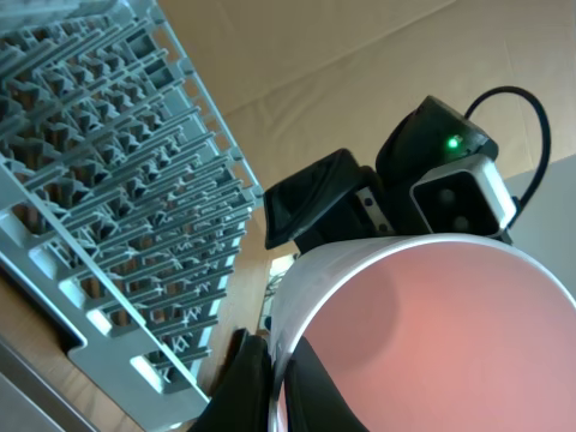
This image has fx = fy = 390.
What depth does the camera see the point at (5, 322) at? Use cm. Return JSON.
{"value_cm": 34.9}
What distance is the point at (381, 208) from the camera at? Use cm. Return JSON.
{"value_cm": 25.6}
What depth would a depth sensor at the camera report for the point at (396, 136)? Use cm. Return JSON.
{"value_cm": 31.2}
